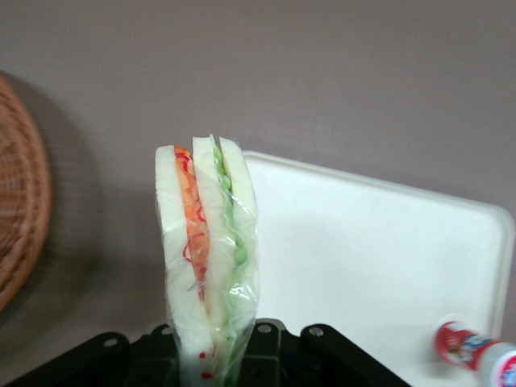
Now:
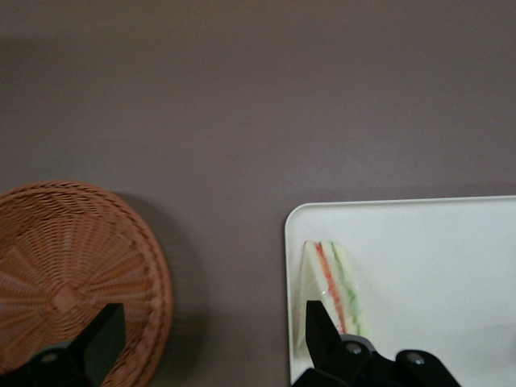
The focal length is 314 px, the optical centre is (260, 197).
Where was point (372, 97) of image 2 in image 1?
[355, 53]
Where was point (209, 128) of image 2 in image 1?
[153, 27]
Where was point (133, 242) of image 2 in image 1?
[12, 142]
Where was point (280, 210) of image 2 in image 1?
hidden
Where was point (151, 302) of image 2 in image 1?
[21, 226]
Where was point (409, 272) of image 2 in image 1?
[340, 255]
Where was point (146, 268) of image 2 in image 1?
[25, 181]
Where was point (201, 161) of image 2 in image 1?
[132, 66]
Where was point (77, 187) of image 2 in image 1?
out of view
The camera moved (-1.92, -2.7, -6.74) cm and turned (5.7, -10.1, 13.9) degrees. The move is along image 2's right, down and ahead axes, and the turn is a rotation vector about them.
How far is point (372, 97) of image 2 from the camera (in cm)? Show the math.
Match in image 1: (355, 53)
Lens distortion: small
Without the rotation = (355, 53) rotated by (-5.7, 10.1, -13.9) degrees = (378, 56)
Disparity in y = 56 - 97 = -41 px
Pixels from centre = 56 - 197 = -141 px
Depth = (focal length · move down - pixels from centre · move ahead) / disparity = (314 · (-2.7) - (-141) · (-6.74)) / (-41) = (-847.8 - 950.34) / (-41) = -1798.14 / (-41) = 43.9 cm
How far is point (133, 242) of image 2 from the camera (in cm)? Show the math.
Match in image 1: (12, 142)
Lens distortion: small
Without the rotation = (12, 142) rotated by (-5.7, 10.1, -13.9) degrees = (90, 226)
Disparity in x = 90 - 133 = -43 px
Pixels from centre = 90 - 260 = -170 px
Depth = (focal length · move right - pixels from centre · move ahead) / disparity = (314 · (-1.92) - (-170) · (-6.74)) / (-43) = (-602.88 - 1145.8) / (-43) = -1748.68 / (-43) = 40.7 cm
